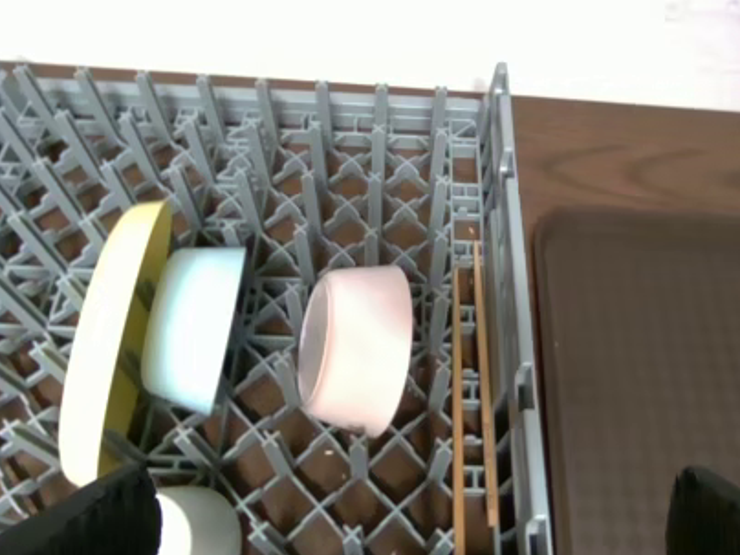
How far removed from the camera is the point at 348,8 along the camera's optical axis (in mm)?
590

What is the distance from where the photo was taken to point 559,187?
1.925ft

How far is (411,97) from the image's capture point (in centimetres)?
58.1

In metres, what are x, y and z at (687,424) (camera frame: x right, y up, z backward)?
(0.252, -0.116, -0.453)

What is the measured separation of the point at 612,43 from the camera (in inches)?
23.17

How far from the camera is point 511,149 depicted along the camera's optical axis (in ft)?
1.569

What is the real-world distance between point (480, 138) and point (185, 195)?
278 millimetres

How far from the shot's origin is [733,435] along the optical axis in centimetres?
44.8

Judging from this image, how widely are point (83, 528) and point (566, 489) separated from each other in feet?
1.356

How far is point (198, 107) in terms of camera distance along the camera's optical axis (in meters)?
0.589

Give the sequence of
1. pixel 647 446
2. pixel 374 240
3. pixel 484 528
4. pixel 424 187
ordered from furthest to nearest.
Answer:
pixel 424 187 > pixel 374 240 > pixel 647 446 > pixel 484 528

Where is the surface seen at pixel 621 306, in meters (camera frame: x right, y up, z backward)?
(0.222, -0.026, -0.510)

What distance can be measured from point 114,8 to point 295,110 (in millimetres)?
212

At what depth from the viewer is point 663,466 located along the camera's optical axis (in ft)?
1.432

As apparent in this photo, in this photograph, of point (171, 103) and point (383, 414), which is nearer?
point (383, 414)

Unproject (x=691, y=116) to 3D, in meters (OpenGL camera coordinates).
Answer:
(0.355, 0.178, -0.637)

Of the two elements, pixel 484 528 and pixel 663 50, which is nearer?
pixel 484 528

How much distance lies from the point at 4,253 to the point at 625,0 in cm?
61.2

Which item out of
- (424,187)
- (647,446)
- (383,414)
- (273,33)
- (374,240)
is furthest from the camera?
(273,33)

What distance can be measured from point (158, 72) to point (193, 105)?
4.97 inches

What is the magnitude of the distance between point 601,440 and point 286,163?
1.228 ft

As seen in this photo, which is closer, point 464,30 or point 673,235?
point 673,235

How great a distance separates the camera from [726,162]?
0.602 metres
